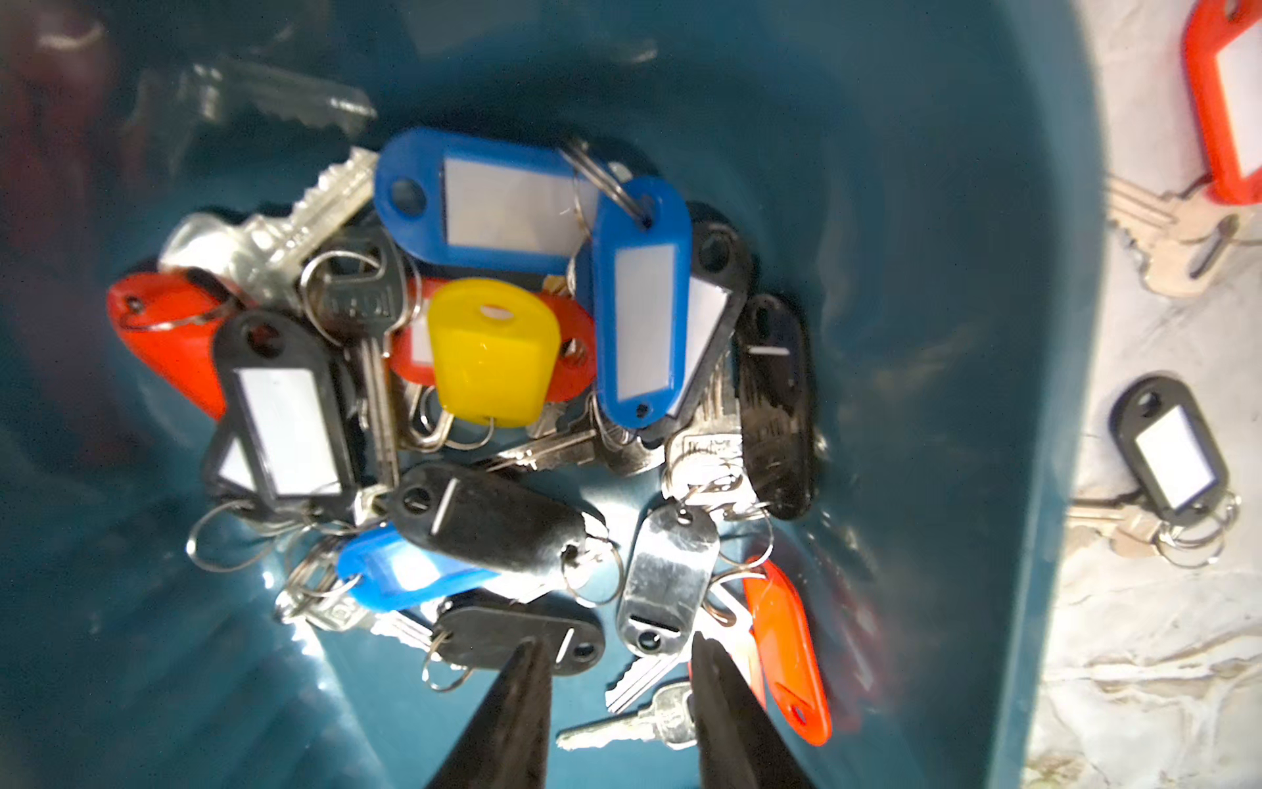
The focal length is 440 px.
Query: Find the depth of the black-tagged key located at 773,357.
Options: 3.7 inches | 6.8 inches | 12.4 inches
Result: 3.7 inches
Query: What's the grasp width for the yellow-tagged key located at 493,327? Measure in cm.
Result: 2.2 centimetres
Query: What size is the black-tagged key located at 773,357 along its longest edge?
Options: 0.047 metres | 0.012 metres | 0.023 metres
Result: 0.047 metres
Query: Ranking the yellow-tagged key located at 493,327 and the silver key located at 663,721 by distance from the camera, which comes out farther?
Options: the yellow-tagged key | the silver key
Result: the silver key
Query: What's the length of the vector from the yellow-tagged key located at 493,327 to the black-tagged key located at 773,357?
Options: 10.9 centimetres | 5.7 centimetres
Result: 5.7 centimetres
